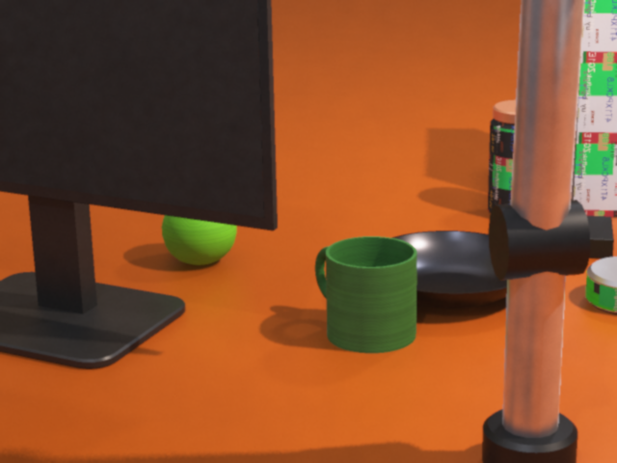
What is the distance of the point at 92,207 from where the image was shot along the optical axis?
65.19 inches

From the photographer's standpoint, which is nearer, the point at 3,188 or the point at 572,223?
the point at 572,223

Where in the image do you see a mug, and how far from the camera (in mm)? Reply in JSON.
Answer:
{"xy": [369, 293], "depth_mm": 1210}

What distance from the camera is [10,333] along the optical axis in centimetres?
126.6

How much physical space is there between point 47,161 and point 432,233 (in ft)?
1.430

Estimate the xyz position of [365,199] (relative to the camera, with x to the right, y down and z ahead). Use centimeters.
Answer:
(7.3, -4.1, 166.8)

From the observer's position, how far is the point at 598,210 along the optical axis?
62.26 inches

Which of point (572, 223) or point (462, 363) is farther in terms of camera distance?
point (462, 363)

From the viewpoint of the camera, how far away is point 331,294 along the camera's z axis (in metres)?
1.237

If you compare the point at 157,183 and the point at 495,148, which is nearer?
the point at 157,183

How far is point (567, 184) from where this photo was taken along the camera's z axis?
3.071ft

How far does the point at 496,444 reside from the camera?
39.35 inches

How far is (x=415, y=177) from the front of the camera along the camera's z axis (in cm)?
175.0

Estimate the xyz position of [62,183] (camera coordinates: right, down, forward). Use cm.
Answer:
(-23.6, -4.6, 125.3)

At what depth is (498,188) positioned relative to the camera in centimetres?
156.5

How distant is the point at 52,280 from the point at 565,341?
50.9cm

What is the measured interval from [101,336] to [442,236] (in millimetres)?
404

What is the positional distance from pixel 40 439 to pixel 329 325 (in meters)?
0.306
